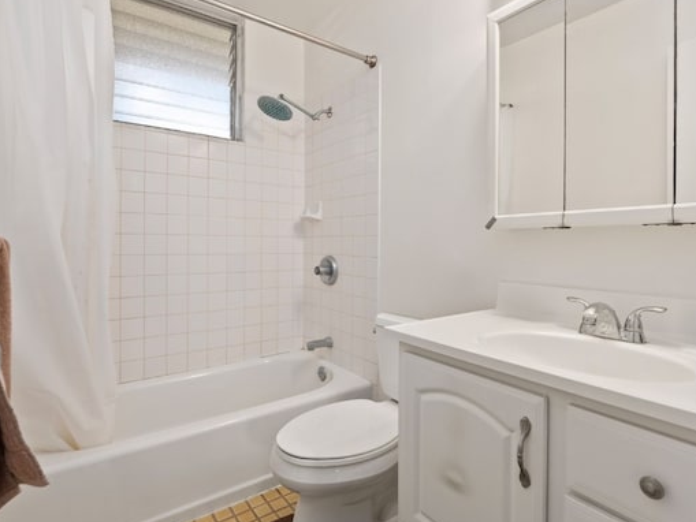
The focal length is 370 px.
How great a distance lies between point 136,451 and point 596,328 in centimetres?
152

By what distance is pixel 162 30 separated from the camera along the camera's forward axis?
6.60 feet

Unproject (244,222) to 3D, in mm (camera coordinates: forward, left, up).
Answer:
(2171, 607, 228)

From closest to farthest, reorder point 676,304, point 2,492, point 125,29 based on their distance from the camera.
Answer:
point 2,492 → point 676,304 → point 125,29

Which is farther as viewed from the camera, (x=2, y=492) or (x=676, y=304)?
(x=676, y=304)

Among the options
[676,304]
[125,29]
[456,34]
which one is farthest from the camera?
[125,29]

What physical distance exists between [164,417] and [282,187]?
1.40 meters

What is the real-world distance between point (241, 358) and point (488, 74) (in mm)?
1882

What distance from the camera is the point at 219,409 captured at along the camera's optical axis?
204cm

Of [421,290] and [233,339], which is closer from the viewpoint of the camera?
[421,290]

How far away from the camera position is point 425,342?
37.1 inches

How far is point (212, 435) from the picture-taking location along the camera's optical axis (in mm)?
1489

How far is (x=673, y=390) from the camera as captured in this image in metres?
0.63

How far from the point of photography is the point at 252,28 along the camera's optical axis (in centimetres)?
215

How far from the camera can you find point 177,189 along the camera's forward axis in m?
1.95

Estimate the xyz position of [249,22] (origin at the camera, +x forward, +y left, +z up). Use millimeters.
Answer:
(2162, 580, 1401)

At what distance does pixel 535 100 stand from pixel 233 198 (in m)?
1.57

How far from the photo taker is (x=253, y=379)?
7.05 ft

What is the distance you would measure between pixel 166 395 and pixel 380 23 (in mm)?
2115

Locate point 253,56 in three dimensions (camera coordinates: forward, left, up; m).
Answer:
(2.17, 0.56, 1.21)

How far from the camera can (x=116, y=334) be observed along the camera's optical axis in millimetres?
1837

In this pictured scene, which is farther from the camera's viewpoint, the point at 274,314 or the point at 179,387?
the point at 274,314

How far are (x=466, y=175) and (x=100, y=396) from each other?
160cm
